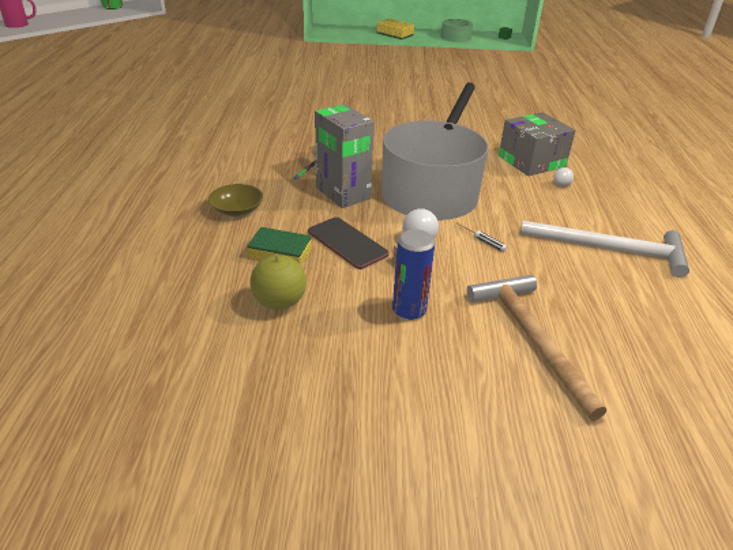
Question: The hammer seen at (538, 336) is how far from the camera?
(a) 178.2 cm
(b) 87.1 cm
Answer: (b)

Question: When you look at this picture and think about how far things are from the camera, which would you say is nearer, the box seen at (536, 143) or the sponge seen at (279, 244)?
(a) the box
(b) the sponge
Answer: (b)

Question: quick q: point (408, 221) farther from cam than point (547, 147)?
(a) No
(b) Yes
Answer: (a)

